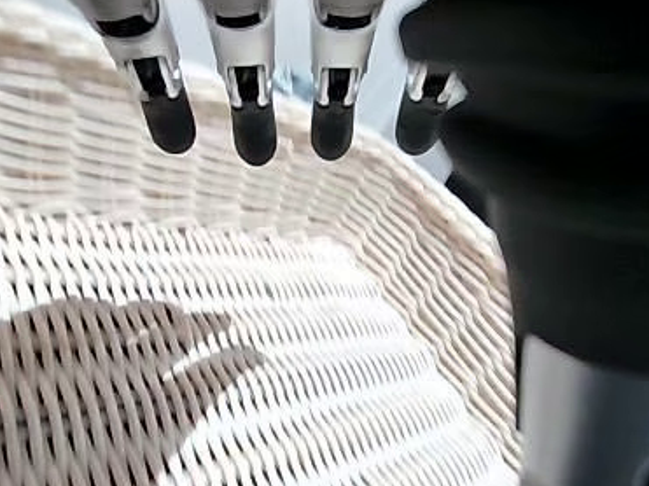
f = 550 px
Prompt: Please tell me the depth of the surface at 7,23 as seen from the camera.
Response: It's about 6.8 inches away.

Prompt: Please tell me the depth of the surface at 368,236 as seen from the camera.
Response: It's about 12.8 inches away.

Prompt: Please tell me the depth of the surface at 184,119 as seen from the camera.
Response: It's about 5.8 inches away.

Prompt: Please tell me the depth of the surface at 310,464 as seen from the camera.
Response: It's about 7.2 inches away.

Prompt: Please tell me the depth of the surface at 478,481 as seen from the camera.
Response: It's about 9.1 inches away.

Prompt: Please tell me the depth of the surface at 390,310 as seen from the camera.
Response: It's about 11.9 inches away.

